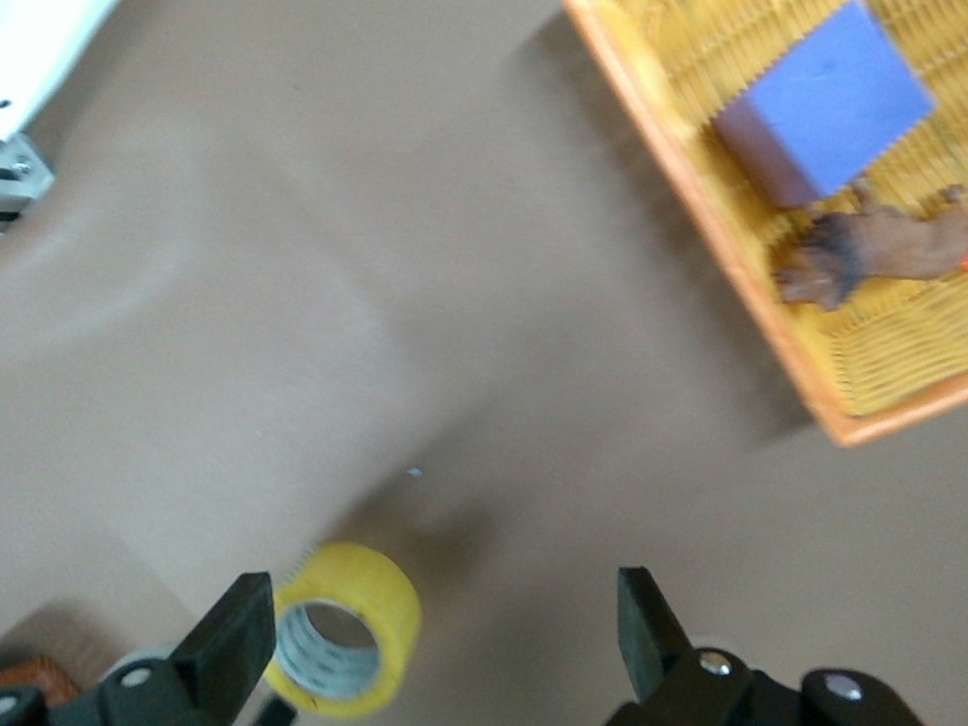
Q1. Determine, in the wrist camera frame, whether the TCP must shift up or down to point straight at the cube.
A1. That's a move up.

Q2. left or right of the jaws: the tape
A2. Looks like left.

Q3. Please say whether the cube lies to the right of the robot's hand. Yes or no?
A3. Yes

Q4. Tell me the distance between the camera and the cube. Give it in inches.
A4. It's about 10.3 inches away.

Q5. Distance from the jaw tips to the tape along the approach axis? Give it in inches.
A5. Still 9.6 inches.

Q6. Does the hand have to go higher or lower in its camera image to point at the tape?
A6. Down, as the camera sees it.

